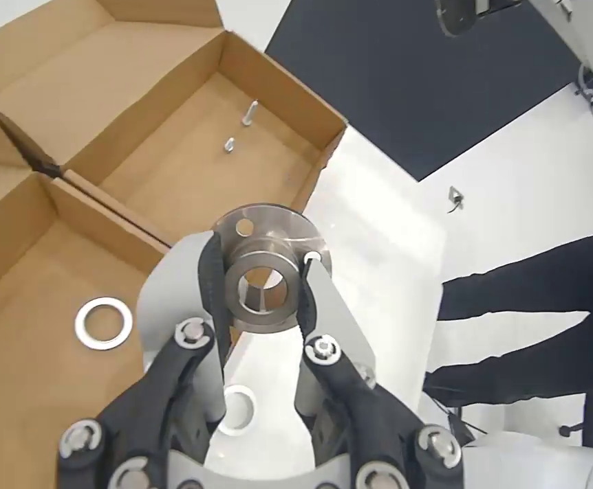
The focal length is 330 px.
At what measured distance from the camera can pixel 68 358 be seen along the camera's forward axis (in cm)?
26.7

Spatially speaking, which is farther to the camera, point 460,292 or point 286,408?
point 460,292

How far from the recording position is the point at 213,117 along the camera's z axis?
465 mm

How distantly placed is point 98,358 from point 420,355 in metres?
0.424

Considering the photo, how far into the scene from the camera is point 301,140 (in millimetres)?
534

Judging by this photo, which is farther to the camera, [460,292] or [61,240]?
[460,292]

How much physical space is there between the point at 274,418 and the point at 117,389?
0.167 metres

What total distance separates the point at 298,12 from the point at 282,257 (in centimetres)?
118.3

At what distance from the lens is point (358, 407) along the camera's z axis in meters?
0.074

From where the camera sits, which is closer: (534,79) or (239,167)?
(239,167)

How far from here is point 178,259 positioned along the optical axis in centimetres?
9.6

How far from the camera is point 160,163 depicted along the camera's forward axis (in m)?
0.397

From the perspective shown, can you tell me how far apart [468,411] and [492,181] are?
5.438 feet

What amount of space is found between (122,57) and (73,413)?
1.373 feet

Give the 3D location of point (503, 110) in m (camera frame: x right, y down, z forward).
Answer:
(0.609, -0.393, 1.039)

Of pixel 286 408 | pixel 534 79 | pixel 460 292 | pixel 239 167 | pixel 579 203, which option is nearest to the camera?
pixel 286 408

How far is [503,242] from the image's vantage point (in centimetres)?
223.9

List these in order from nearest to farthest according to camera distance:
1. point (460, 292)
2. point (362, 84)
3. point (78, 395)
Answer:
point (78, 395) → point (362, 84) → point (460, 292)

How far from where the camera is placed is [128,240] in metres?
0.291

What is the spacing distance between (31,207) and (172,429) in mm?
305

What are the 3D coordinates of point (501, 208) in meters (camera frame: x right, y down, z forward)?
(1.401, -0.244, 2.397)

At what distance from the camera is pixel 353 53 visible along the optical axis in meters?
1.081

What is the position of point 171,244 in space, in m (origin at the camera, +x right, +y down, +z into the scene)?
(-0.116, -0.001, 0.296)
